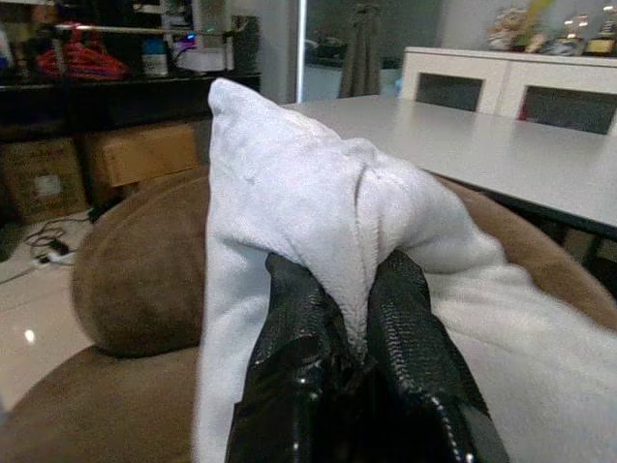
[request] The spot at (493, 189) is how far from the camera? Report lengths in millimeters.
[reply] roughly 610 millimeters
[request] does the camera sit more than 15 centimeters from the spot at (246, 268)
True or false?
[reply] false
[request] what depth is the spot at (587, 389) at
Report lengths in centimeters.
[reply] roughly 9.0 centimeters
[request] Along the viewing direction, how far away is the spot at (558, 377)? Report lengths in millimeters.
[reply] roughly 91 millimeters
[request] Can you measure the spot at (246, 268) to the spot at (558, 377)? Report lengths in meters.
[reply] roughly 0.080 meters
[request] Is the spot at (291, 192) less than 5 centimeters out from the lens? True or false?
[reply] false
